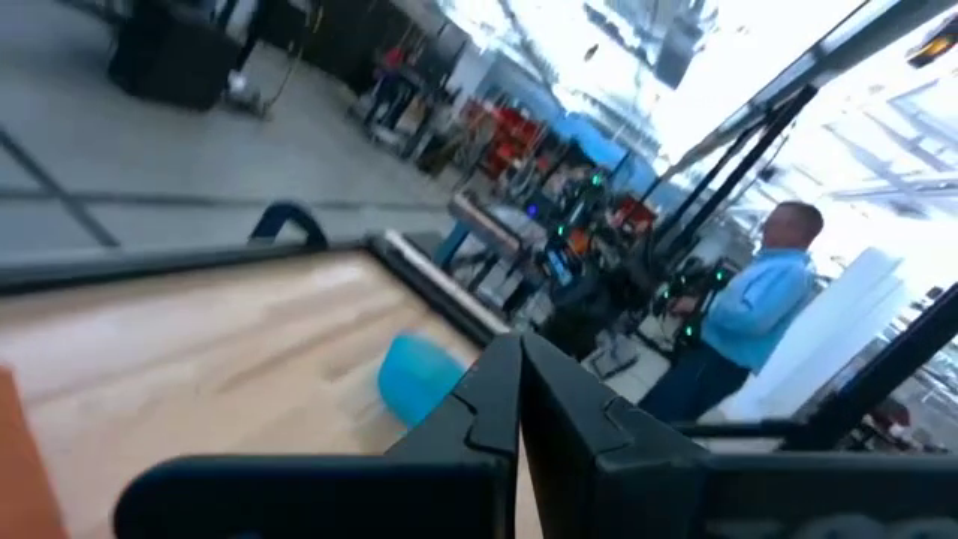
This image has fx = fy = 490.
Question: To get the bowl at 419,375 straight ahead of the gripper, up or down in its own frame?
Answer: Down.

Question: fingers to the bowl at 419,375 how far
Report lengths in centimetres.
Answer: 43.7 centimetres.

